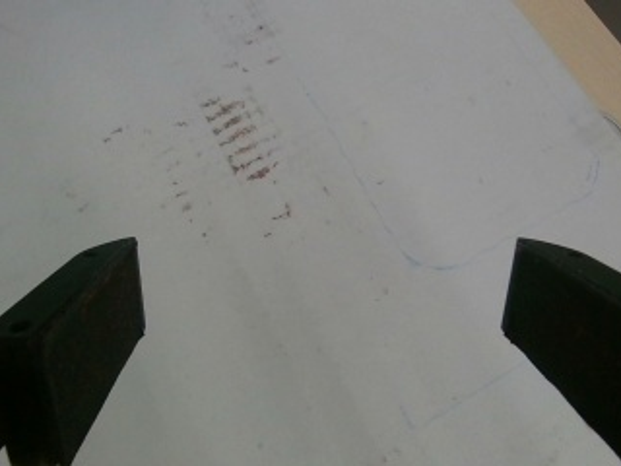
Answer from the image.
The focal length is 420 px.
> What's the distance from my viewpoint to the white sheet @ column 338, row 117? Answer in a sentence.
Measured from the camera, the white sheet @ column 338, row 117 is 0.314 m away.
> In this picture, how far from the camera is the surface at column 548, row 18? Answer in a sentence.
In this image, the depth of the surface at column 548, row 18 is roughly 0.392 m.
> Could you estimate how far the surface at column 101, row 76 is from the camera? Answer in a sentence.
The distance from the camera to the surface at column 101, row 76 is 0.298 m.
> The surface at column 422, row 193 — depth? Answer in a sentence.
From the look of it, the surface at column 422, row 193 is 0.306 m from the camera.
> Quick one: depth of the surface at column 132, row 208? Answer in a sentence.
The camera is separated from the surface at column 132, row 208 by 0.274 m.
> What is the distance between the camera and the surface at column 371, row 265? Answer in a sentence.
The depth at the surface at column 371, row 265 is 0.286 m.
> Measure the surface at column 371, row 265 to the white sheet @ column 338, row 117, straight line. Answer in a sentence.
The distance of the surface at column 371, row 265 from the white sheet @ column 338, row 117 is about 0.113 m.
